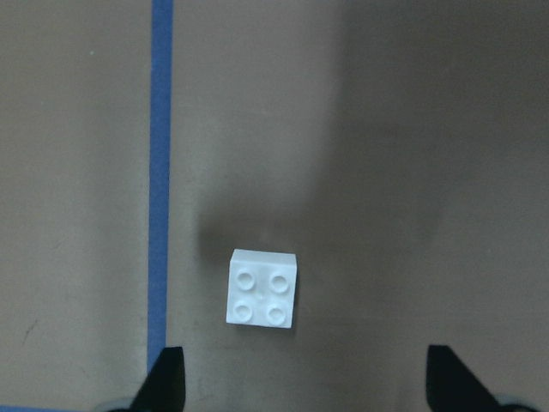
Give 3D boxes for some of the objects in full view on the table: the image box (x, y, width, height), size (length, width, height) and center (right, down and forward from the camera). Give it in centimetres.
- white toy brick: [226, 249, 71, 80]; [3.5, 3.2, 2.2]; [-0.6, 4.0, 20.1] cm

